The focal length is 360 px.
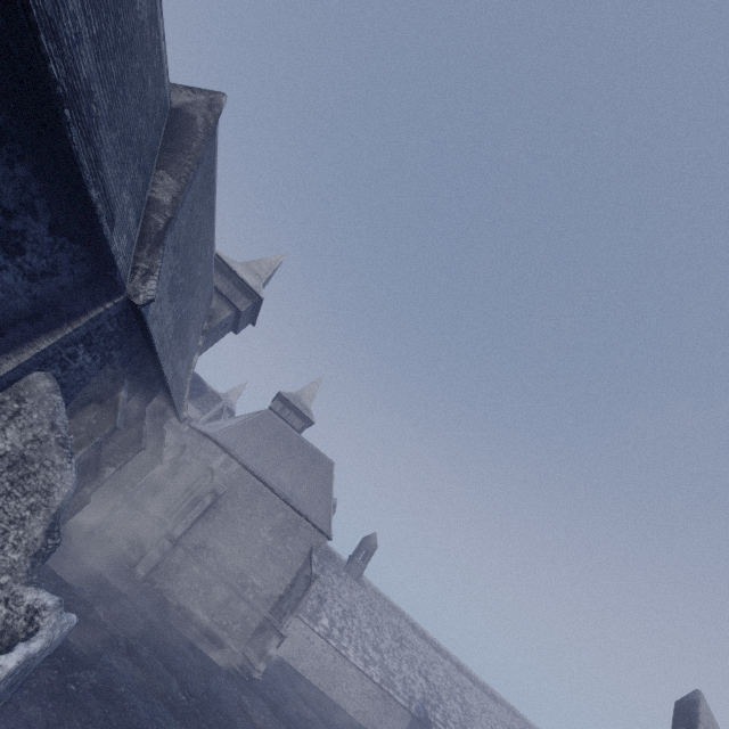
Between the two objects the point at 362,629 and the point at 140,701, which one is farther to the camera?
the point at 362,629

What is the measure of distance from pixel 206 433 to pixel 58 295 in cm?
1737

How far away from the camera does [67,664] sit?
941cm

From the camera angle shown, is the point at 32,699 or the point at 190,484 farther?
the point at 190,484

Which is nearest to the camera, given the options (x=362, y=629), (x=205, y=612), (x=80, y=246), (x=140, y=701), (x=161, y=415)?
(x=80, y=246)

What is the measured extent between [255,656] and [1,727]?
48.4ft

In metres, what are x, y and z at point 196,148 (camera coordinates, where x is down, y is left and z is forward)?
(-6.22, 4.84, 10.51)

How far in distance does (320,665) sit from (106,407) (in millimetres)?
30227

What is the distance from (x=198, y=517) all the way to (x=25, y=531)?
15647mm

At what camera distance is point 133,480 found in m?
18.4

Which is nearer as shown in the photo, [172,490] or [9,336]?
[9,336]

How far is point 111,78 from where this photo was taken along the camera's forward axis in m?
6.14

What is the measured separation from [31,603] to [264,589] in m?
16.6

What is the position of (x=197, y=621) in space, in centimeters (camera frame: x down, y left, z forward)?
(1358, 882, 1927)

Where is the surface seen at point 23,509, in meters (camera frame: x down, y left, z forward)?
(2.72, 6.38, 6.82)

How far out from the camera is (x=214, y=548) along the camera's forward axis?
2105 centimetres

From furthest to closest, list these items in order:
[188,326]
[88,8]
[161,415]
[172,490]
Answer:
[172,490]
[161,415]
[188,326]
[88,8]

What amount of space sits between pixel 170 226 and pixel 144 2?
4.30m

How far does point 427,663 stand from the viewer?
36625 mm

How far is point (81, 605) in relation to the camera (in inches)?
495

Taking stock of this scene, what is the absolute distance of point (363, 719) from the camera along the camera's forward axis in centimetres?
2969

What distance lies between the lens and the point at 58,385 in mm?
8891

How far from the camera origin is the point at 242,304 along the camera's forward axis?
74.4 feet
